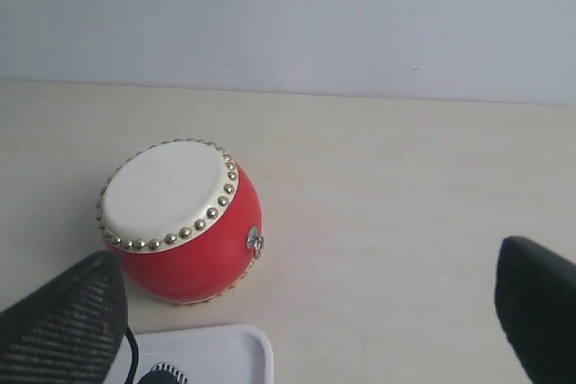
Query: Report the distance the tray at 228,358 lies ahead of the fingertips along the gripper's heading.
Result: 20.5 centimetres.
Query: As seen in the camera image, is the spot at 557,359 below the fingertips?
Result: Yes.
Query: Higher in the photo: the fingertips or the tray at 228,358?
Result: The fingertips.
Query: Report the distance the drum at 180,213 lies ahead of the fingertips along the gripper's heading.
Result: 23.2 centimetres.
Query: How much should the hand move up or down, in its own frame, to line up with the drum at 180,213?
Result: 10.6 centimetres down.
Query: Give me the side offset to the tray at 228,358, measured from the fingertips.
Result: 6.0 centimetres to the left.
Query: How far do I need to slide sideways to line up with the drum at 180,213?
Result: 9.6 centimetres to the left.
